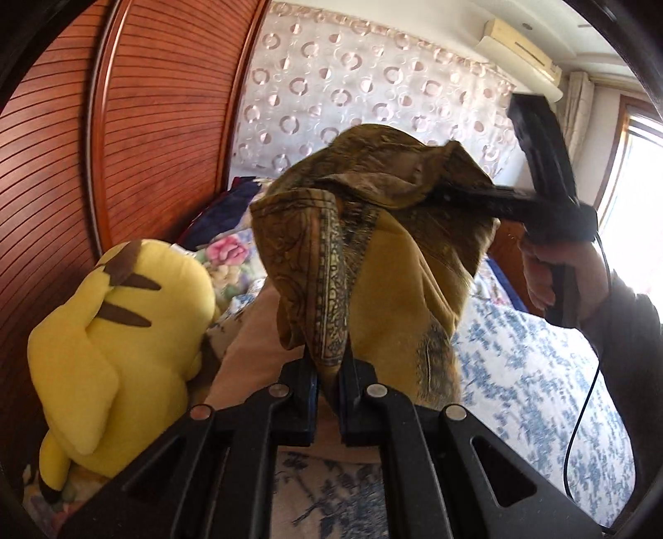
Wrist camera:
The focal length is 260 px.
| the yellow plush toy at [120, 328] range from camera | 24.3 cm |
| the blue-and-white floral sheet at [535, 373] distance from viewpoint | 24.2 cm |
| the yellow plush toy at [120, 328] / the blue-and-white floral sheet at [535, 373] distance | 55.6 cm |
